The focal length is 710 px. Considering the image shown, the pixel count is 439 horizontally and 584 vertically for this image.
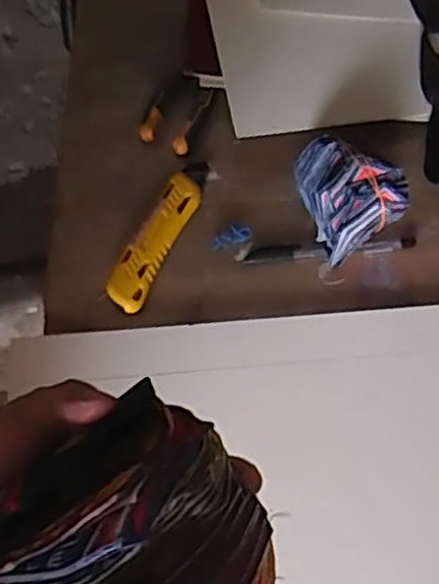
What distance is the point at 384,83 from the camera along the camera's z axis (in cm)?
59.6

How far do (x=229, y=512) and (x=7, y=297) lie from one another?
115.7 cm

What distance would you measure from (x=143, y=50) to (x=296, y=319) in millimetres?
296

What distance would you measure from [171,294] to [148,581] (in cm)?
33.5

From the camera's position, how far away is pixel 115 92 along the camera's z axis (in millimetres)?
656

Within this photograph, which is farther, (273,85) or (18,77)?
(18,77)

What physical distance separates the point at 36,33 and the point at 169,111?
3.937 feet

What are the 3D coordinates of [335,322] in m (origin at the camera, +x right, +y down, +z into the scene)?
(0.094, 0.025, 0.569)

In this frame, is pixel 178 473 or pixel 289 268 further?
pixel 289 268

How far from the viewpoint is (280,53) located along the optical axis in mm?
597

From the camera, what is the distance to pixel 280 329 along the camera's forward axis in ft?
1.87

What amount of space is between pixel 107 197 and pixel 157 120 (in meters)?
0.08

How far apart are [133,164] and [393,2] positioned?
279 mm

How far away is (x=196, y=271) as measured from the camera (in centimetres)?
59.6

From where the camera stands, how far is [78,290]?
1.936ft

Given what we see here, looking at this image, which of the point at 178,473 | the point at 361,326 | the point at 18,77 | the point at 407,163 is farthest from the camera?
the point at 18,77

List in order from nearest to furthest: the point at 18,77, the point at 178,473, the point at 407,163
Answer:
the point at 178,473 < the point at 407,163 < the point at 18,77

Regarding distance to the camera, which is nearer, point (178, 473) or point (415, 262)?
point (178, 473)

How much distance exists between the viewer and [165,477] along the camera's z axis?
275 millimetres

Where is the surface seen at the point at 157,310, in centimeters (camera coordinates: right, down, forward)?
(-5.0, 1.5, 58.3)

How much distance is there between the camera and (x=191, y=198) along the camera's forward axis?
61.2cm

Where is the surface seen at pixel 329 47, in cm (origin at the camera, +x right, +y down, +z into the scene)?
(9.5, -21.3, 60.1)

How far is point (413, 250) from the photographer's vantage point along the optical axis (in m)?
0.59
